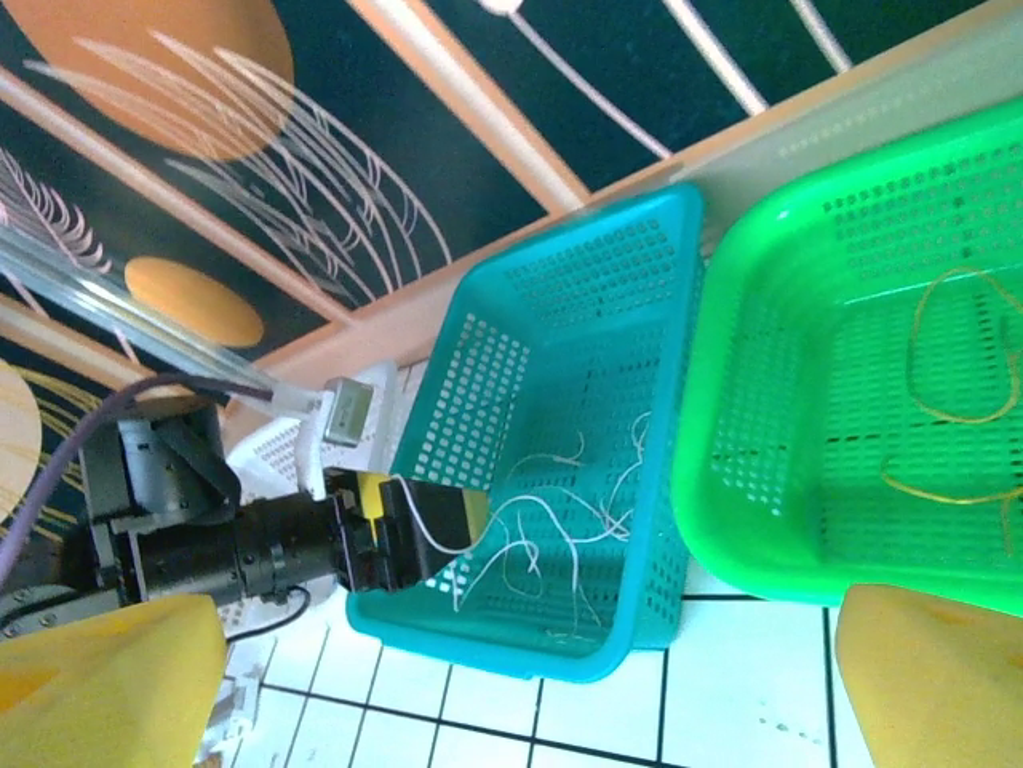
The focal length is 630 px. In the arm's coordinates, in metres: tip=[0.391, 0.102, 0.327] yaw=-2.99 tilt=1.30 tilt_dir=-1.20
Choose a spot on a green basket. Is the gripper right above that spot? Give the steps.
Green basket: at (796, 407)
Going straight down, the gripper lands: below the image
Error right in the image ≈ 0.005 m
Error up in the image ≈ 0.233 m
Image right, in the arm's axes = (cos(yaw), sin(yaw)) = (cos(-2.99), sin(-2.99)) = (-0.989, -0.151)
Image up, in the arm's axes = (-sin(yaw), cos(yaw)) = (0.151, -0.989)
Move = error right × image right + error up × image up = 0.005 × (-0.989, -0.151) + 0.233 × (0.151, -0.989) = (0.030, -0.231) m
Goal = tip + move = (0.391, 0.102) + (0.030, -0.231) = (0.421, -0.129) m
Distance to move = √(0.030² + (-0.231)²) = 0.233 m
Lined up (within 0.02 m)? 0.233 ≥ 0.02, so no
